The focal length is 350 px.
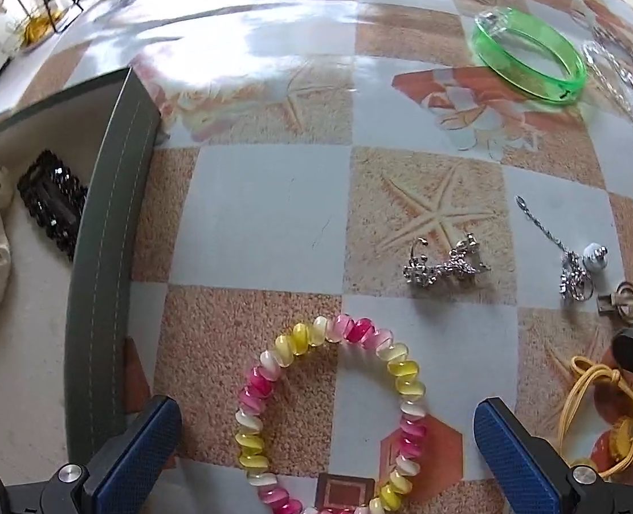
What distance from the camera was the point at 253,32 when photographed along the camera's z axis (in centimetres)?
17.6

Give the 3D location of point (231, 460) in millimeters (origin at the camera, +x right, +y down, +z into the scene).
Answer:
(-30, 69, 104)

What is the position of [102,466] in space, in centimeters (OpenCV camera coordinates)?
(-5.4, 5.0, 6.4)

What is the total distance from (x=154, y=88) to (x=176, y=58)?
2.6cm

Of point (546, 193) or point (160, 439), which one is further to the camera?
point (546, 193)

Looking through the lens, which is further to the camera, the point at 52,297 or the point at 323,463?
the point at 52,297

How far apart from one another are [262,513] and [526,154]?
18.6 cm

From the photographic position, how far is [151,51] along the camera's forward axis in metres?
0.18

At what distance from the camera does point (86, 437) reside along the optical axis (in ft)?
0.27

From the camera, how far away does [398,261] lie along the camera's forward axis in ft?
0.41

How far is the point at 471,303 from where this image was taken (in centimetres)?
11.7

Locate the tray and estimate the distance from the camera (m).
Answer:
(106,273), 0.110 m

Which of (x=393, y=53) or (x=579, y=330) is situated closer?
(x=579, y=330)

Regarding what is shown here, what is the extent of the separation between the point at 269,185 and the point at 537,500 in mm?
138

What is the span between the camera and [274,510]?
0.302 feet

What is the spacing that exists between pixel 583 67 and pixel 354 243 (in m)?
0.19

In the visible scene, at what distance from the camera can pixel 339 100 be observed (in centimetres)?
15.2

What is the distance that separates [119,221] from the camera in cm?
12.1
